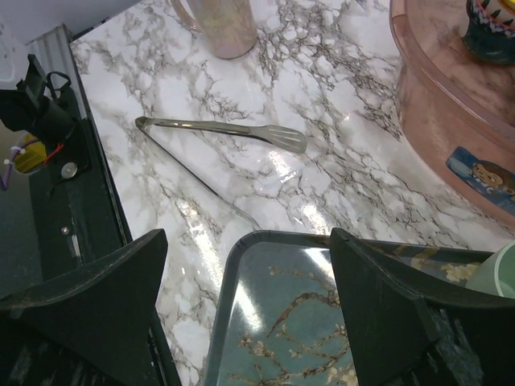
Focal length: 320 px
Q: Check: the tray @ <279, 334> lies to the left of the end effector? Return a boolean.
A: False
Q: Find: distance between gripper tips and the mug @ <226, 22>. Answer in inches. Just the number.
A: 16.2
Q: how far ahead of the gripper tips is the tray @ <279, 334> along its axis
Answer in inches. Just the number.
A: 1.0
